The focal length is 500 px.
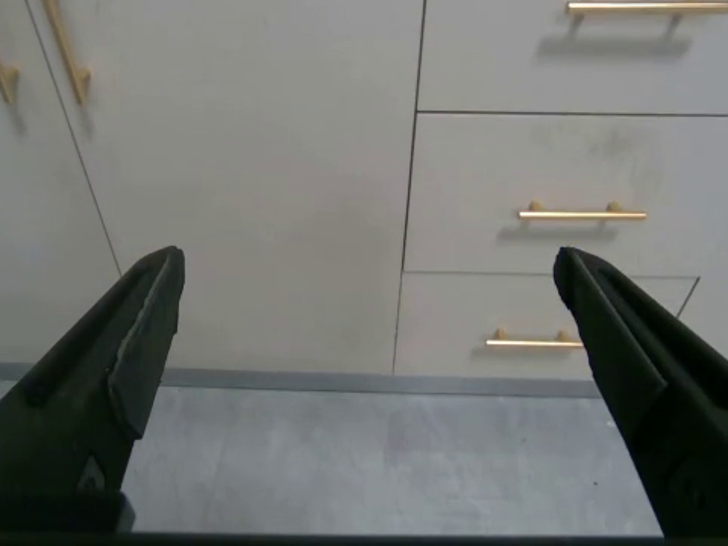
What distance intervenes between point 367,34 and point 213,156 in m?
0.213

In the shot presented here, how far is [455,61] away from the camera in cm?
48.7

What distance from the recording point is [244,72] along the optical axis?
49.2cm

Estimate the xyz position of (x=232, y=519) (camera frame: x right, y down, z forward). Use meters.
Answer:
(-0.187, 0.350, 0.695)

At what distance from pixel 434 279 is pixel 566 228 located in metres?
0.167

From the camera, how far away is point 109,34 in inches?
18.59

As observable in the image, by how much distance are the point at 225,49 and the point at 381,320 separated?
0.387 meters

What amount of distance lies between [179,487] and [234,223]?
42.2 centimetres

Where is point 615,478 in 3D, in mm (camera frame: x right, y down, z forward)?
(368, 303, 749)

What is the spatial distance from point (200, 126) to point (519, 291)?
0.439 m

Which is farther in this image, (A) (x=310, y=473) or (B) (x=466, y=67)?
(A) (x=310, y=473)

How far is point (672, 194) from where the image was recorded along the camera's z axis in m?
0.578

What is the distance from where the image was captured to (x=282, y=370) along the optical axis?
75.4 cm

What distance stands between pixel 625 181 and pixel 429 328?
0.297m

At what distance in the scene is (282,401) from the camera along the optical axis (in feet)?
2.701

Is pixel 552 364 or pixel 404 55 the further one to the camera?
pixel 552 364

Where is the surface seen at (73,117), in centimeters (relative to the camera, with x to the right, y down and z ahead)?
(-31.9, -17.1, 52.5)

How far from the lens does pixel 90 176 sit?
568 millimetres

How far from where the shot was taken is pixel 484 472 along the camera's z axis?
74.7cm

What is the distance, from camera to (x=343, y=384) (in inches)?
32.41
